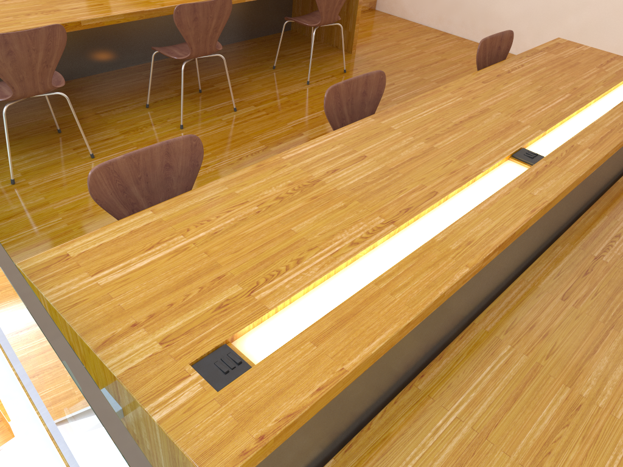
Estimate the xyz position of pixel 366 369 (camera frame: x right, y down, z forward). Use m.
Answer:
(0.12, 0.30, 1.18)

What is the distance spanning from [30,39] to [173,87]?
4.42 feet

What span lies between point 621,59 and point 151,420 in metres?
3.12

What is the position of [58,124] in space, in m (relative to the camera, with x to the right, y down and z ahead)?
(-1.46, -0.63, 3.11)

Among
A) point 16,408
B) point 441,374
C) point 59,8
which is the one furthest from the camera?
point 59,8

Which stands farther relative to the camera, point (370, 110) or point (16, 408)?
point (370, 110)

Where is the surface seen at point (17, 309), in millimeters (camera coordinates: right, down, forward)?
(-581, 150, 1067)

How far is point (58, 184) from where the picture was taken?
263 centimetres

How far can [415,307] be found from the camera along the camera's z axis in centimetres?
128

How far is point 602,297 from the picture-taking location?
6.07ft

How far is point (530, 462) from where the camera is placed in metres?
1.33

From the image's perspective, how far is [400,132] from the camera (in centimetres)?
202

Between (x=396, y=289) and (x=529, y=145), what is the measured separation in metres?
1.09

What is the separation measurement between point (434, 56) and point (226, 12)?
2219mm

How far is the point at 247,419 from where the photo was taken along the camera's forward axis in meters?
1.01

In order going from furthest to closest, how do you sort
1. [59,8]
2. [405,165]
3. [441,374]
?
1. [59,8]
2. [405,165]
3. [441,374]

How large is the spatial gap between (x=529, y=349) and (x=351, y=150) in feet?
2.83

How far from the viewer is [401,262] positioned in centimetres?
141

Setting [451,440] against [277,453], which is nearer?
[277,453]

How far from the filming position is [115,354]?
3.61 ft

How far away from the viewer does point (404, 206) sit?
5.34ft

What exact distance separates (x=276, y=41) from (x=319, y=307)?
3.78m

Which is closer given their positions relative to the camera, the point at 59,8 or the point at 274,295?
the point at 274,295
